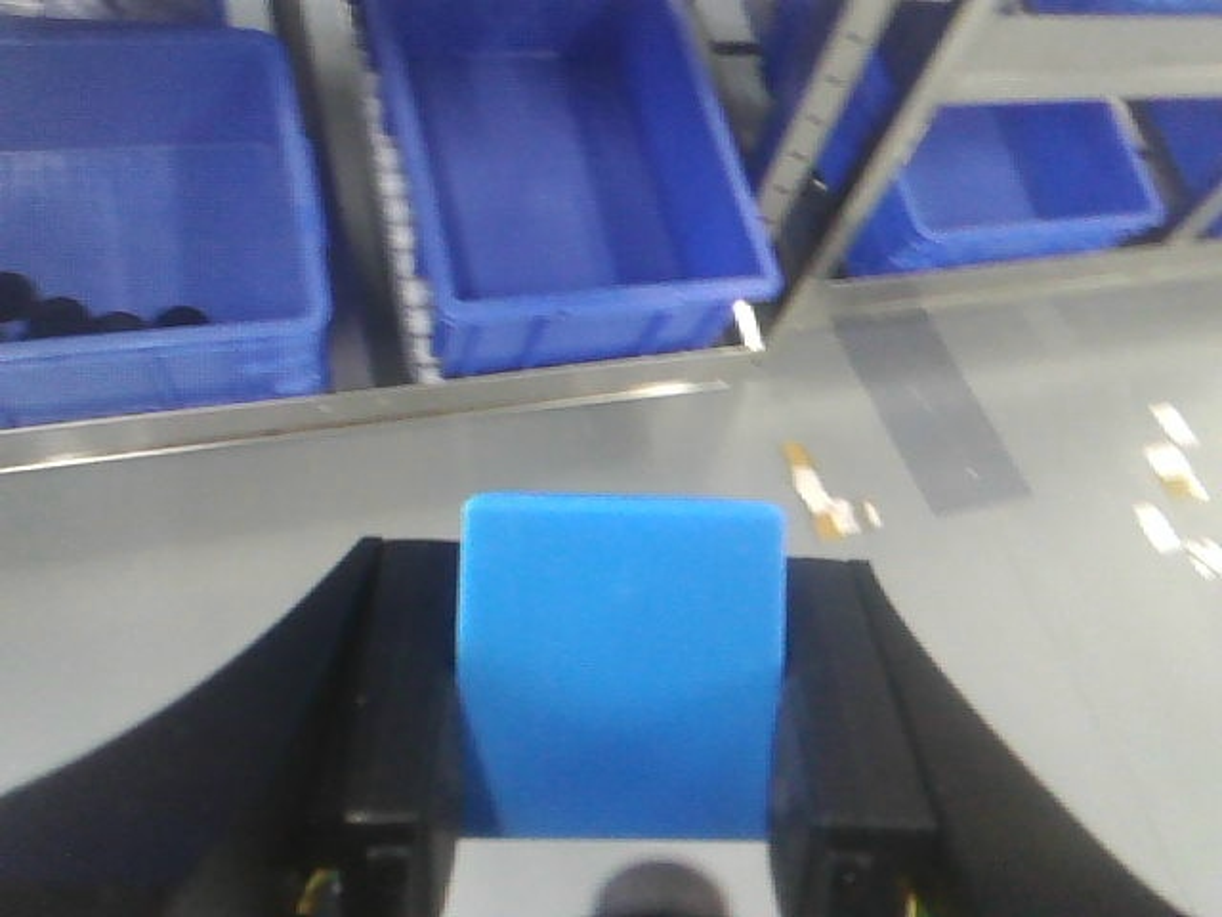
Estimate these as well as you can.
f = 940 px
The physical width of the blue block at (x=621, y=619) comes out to 3.4 centimeters.
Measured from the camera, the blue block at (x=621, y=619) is 10.0 centimeters away.
